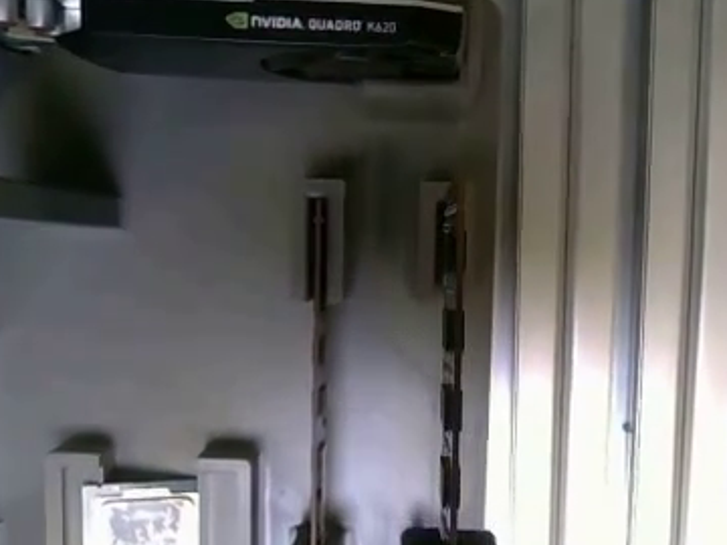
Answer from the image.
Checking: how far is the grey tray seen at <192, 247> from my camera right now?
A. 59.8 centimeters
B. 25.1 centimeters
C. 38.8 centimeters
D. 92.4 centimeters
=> B. 25.1 centimeters
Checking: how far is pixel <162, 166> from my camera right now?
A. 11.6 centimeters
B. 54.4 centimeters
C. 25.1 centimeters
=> C. 25.1 centimeters
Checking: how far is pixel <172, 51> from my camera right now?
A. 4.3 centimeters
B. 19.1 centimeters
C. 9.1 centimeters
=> B. 19.1 centimeters
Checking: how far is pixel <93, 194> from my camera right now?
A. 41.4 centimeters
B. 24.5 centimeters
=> B. 24.5 centimeters
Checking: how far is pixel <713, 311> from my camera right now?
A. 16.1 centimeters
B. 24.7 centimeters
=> B. 24.7 centimeters
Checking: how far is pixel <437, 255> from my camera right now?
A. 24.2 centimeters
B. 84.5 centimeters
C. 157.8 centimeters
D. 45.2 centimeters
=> A. 24.2 centimeters
